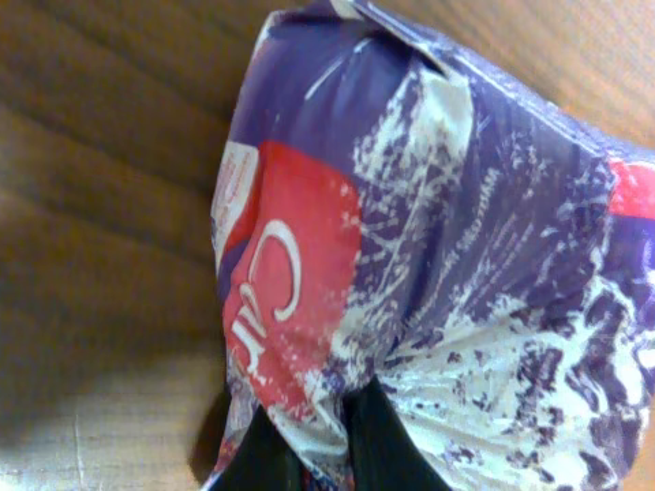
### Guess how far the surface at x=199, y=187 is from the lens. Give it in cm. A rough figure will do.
10 cm.

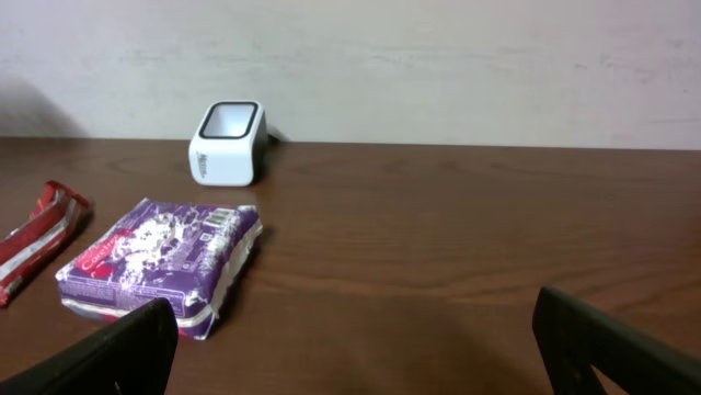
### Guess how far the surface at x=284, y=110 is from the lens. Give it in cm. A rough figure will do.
59 cm.

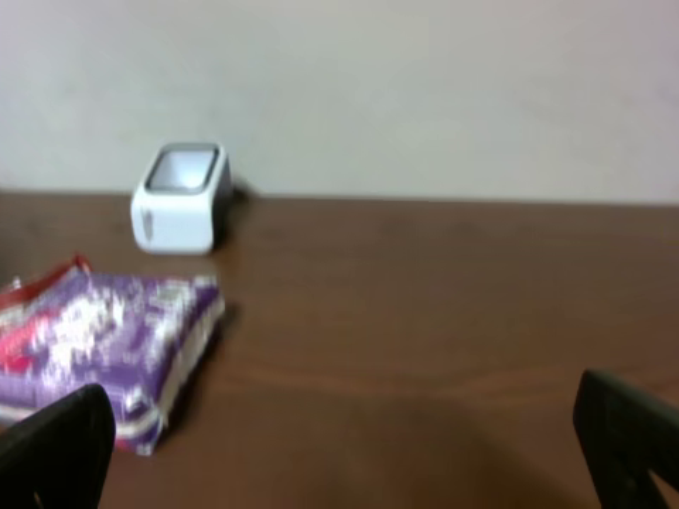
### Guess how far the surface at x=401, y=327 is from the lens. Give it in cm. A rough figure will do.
38 cm.

